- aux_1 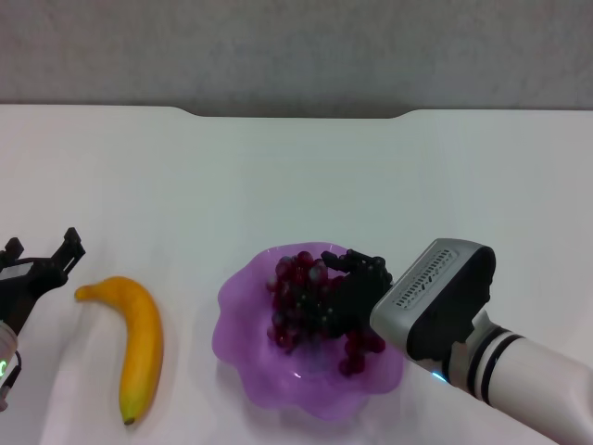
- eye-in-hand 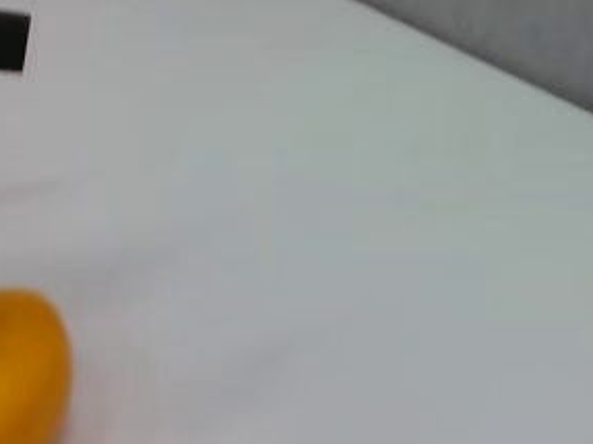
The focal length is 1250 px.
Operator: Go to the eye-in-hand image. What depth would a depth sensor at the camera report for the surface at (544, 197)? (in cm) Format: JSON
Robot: {"estimate_cm": 57.0}
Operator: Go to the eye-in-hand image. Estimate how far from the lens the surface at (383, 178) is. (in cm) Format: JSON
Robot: {"estimate_cm": 56.6}
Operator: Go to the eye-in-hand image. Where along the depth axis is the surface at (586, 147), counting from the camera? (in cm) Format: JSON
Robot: {"estimate_cm": 63.0}
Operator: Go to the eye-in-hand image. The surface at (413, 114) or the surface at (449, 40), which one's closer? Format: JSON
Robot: {"estimate": "surface at (413, 114)"}
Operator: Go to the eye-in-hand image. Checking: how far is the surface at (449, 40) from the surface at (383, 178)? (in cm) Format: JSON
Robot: {"estimate_cm": 21.9}
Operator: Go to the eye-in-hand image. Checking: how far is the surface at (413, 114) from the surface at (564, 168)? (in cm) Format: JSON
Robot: {"estimate_cm": 8.4}
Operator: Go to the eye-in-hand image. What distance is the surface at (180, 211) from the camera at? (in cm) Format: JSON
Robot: {"estimate_cm": 51.1}
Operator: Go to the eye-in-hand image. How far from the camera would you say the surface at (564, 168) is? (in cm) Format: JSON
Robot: {"estimate_cm": 60.5}
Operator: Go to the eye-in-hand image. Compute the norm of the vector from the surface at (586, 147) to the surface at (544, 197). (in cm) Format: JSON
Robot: {"estimate_cm": 7.4}
